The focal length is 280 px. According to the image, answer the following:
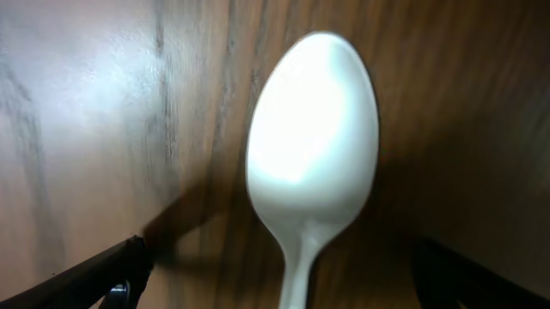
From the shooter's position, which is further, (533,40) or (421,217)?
(421,217)

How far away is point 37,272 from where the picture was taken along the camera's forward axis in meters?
0.105

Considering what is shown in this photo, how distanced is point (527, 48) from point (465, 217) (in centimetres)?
5.5

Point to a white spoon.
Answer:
[310, 163]

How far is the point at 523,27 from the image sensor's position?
0.074 meters

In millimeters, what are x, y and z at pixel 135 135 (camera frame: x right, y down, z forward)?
(-43, -6, 85)

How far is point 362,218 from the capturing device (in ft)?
0.313

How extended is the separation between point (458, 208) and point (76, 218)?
131 millimetres

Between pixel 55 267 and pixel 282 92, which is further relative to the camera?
pixel 55 267

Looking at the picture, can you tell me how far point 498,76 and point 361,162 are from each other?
0.045 m

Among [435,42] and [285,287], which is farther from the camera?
[285,287]

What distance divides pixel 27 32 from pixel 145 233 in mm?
69

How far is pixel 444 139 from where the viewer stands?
8.5 cm

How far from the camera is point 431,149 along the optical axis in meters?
0.086

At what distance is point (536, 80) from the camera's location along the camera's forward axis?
0.258ft

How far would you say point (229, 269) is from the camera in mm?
104

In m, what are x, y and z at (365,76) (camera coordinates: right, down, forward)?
(0.025, -0.022, 0.078)

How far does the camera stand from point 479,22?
0.241 feet
